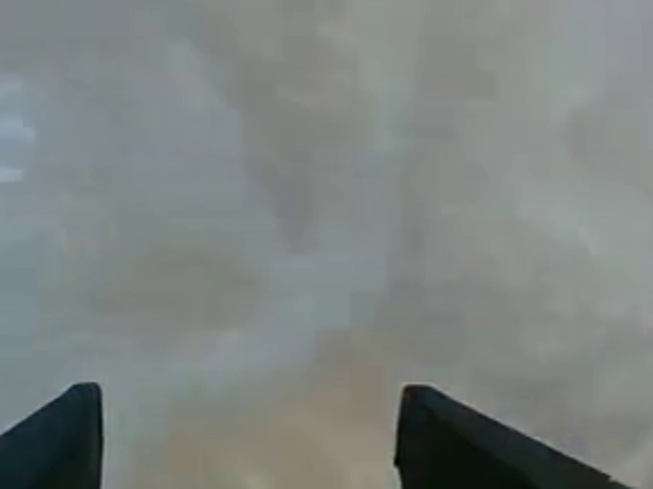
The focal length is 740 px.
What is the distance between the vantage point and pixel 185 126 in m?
0.179

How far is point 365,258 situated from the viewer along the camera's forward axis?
0.601 feet

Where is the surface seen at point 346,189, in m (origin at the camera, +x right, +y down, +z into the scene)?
(0.004, -0.013, 0.182)

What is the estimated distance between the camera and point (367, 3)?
7.09 inches

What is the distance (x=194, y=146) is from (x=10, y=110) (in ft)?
0.156

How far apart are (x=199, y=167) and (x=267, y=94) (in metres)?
0.024

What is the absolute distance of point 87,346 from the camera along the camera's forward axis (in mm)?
181

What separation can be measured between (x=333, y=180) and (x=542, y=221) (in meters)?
0.050

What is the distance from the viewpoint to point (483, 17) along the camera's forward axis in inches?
7.14

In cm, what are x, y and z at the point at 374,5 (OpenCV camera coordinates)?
(1.0, -5.5, 18.0)

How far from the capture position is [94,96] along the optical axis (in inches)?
7.04

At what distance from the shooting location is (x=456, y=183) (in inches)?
7.24

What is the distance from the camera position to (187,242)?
0.181 meters

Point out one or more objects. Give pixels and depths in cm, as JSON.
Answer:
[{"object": "sheet", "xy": [228, 162], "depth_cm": 18.0}]

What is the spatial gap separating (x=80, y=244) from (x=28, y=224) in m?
0.015
